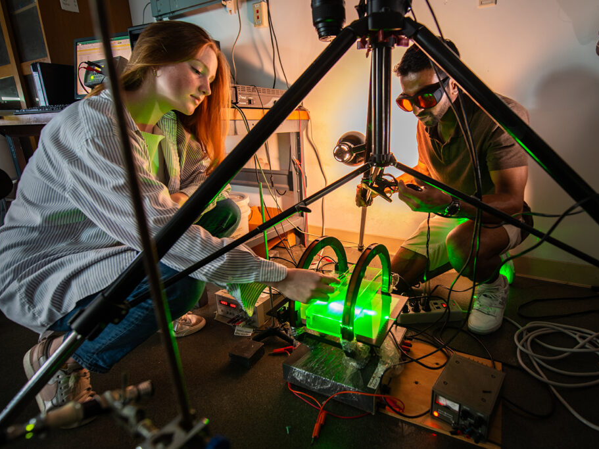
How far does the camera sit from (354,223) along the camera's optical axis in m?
2.17

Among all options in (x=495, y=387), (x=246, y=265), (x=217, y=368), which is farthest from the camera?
(x=217, y=368)

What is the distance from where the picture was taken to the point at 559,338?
1.25m

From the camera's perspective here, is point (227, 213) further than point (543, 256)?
No

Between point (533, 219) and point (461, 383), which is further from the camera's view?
point (533, 219)

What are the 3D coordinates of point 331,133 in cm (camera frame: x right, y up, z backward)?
(19, 56, -207)

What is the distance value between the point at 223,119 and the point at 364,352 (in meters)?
0.97

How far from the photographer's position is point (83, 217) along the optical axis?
0.90 metres

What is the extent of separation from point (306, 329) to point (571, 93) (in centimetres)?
154

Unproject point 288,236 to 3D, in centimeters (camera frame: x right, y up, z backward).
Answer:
(-8, -8, -228)

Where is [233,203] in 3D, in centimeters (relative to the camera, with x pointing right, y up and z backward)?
(-26, 8, -133)

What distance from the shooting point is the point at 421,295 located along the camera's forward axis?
1.50 metres

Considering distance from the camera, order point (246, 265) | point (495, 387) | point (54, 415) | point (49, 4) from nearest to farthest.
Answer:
point (54, 415) → point (246, 265) → point (495, 387) → point (49, 4)

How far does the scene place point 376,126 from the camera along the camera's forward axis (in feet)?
2.09

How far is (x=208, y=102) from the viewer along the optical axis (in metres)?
1.19

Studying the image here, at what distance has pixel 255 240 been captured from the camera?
5.97ft

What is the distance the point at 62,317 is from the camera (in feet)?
2.73

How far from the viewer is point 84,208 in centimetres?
72

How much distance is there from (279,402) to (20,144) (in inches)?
98.2

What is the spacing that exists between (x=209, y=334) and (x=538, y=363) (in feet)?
3.94

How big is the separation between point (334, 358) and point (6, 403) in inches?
41.5

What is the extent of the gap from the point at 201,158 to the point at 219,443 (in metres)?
1.14
